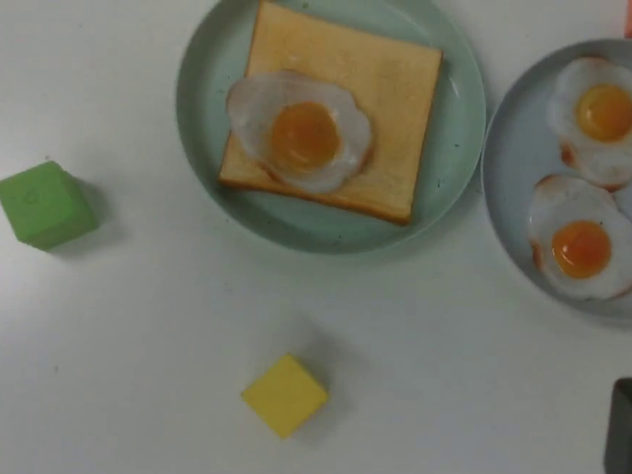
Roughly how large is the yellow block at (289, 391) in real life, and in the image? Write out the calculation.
Actual span ≈ 3.6 cm
Opposite edges: (261, 419), (310, 372)
Span in pixels = √((310 - 261)² + (419 - 372)²) = 68 px
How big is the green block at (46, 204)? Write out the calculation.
Actual span ≈ 4.6 cm
Opposite edges: (30, 168), (64, 243)
Span in pixels = √((64 - 30)² + (243 - 168)²) = 82 px
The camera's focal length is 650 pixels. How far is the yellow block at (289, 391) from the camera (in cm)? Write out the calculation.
Distance = focal length · actual span / span in pixels = 650 · 3.6 / 68 = 34.4 cm
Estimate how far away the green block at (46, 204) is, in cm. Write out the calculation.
Distance = focal length · actual span / span in pixels = 650 · 4.6 / 82 = 36.5 cm
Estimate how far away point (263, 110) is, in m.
0.377
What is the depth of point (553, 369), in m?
0.414
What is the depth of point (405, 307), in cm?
40.5
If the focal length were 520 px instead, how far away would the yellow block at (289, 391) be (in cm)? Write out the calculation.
Distance = focal length · actual span / span in pixels = 520 · 3.6 / 68 = 27.5 cm
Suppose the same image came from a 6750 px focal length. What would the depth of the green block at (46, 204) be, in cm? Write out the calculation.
Distance = focal length · actual span / span in pixels = 6750 · 4.6 / 82 = 378.7 cm
